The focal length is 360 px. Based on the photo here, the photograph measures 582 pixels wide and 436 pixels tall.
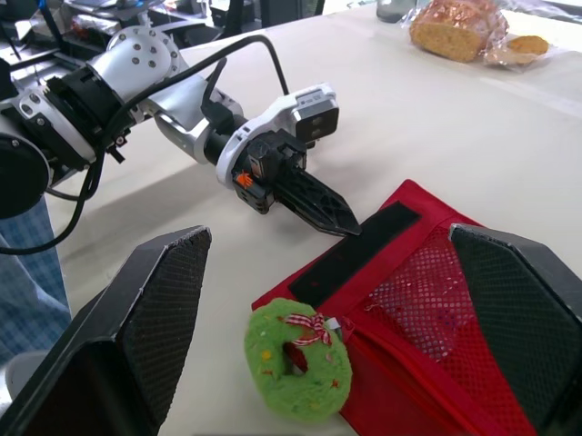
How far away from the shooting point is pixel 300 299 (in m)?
0.25

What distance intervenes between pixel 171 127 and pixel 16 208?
12.8cm

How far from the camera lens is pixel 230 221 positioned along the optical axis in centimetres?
32.2

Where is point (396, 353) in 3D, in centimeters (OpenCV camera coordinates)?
(6.3, 8.3, 21.5)

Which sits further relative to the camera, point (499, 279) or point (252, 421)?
point (252, 421)

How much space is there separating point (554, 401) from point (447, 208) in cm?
25.8

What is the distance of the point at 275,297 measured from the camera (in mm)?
256

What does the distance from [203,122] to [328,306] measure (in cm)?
17.7

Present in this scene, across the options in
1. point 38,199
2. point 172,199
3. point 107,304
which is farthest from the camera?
point 172,199

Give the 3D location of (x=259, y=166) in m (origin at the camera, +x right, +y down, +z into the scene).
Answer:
(-0.025, -0.039, 0.261)

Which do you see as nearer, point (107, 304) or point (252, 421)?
point (107, 304)

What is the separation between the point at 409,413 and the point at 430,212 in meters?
0.16

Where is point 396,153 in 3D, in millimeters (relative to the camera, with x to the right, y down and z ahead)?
(109, -70, 375)

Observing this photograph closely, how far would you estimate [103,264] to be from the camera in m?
0.30

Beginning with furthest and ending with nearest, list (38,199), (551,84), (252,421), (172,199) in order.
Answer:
(551,84), (172,199), (38,199), (252,421)

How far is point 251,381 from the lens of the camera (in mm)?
216

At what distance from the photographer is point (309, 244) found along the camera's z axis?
0.29 metres

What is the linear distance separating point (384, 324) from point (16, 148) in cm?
27.7

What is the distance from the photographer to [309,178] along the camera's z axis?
10.79 inches

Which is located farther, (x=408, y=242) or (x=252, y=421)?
(x=408, y=242)

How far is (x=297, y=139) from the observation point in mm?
278

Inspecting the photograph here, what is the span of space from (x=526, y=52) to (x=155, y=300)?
61.1cm

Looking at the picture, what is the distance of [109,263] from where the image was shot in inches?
11.70
